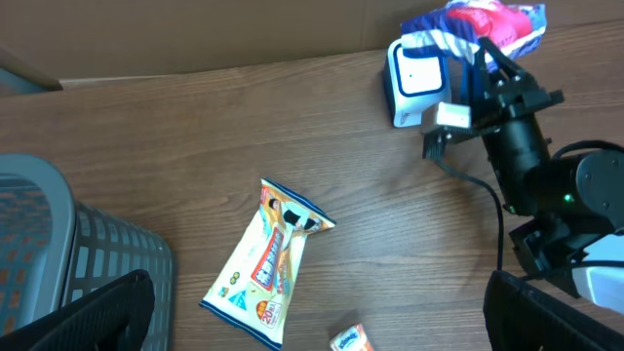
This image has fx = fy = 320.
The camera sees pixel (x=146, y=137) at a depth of 590 millimeters.
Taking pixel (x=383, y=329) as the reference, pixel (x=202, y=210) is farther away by 75 millimeters.
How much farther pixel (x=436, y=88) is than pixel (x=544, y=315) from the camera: 424 millimeters.
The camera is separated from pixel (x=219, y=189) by 547 millimeters.
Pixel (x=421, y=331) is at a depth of 458 millimeters.
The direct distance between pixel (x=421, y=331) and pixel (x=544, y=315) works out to 450 millimeters.
